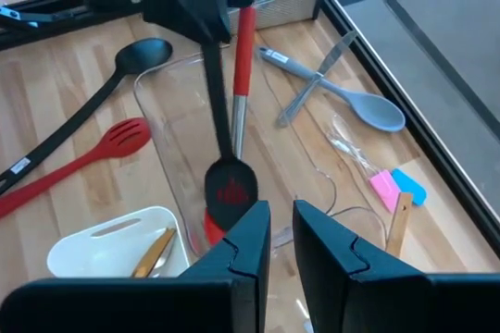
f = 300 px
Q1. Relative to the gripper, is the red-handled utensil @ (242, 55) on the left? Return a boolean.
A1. true

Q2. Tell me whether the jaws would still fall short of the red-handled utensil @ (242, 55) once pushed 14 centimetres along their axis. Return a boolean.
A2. true

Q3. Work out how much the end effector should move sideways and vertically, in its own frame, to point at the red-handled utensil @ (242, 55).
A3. left 3.0 centimetres, up 5.0 centimetres

